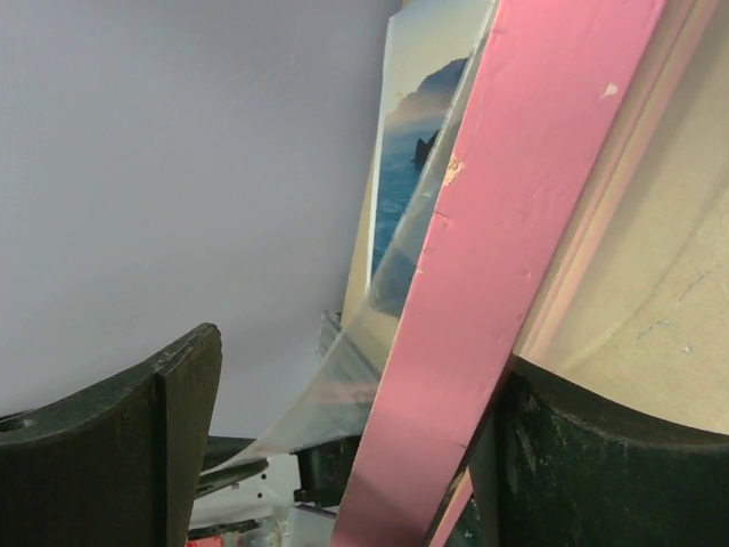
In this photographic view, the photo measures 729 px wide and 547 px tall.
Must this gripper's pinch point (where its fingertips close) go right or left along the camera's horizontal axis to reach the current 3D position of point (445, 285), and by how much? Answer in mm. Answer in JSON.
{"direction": "right", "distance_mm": 25}

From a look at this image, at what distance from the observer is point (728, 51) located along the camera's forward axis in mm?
307

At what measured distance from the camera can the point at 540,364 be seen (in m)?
0.429

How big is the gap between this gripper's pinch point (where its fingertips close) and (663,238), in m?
0.285

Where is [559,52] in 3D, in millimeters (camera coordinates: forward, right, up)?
(81, 31, 36)

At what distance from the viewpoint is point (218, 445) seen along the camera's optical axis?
21.5cm

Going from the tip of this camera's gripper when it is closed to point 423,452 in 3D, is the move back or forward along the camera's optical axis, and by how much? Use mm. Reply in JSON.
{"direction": "back", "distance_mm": 44}

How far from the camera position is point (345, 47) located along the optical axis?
0.678 m

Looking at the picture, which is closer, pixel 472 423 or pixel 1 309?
pixel 472 423

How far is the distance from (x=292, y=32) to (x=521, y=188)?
64.1 centimetres

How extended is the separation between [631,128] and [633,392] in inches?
7.34

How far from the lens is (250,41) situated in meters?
0.625

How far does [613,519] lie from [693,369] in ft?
1.020

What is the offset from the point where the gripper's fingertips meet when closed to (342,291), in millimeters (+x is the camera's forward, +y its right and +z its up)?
(677, -29, -12)

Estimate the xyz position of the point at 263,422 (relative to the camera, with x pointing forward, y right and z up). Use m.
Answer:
(0.863, -0.179, -0.263)

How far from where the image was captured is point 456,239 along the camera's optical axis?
3.67 inches

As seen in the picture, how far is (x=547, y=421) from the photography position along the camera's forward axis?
8.5 cm

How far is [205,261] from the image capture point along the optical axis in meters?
0.705

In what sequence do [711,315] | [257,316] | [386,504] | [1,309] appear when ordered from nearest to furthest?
[386,504] < [711,315] < [1,309] < [257,316]

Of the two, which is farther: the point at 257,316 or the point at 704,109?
the point at 257,316

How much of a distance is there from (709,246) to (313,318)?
0.598 m

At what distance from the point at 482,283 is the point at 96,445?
7.0 cm

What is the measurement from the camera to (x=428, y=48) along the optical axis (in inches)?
22.94

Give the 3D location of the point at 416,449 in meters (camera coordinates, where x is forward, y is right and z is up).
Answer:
(0.105, 0.011, -0.037)

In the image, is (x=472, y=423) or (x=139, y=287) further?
(x=139, y=287)

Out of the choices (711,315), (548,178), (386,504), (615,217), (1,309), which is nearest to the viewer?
(548,178)

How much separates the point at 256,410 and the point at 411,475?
790 mm
